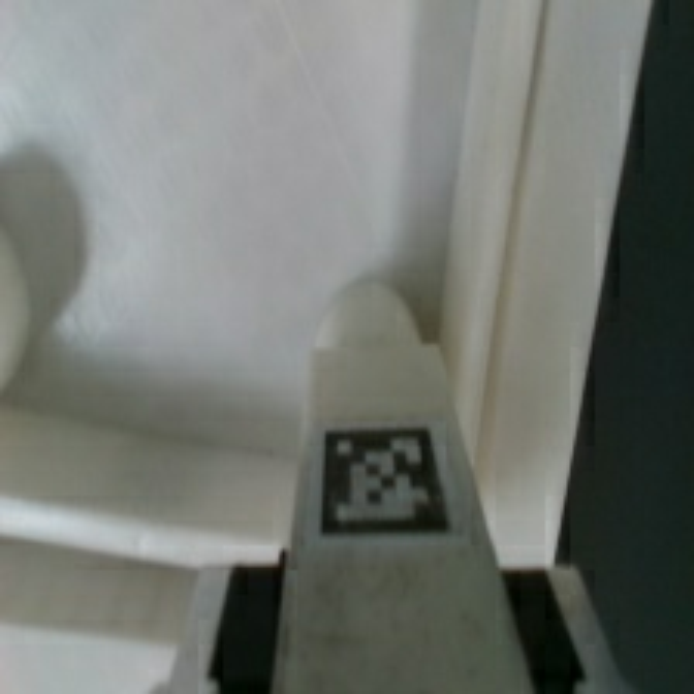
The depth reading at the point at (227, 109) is 131 millimetres.
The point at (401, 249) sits 139 millimetres from the camera.
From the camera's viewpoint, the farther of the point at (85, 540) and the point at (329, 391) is the point at (85, 540).
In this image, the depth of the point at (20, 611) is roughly 140 millimetres.
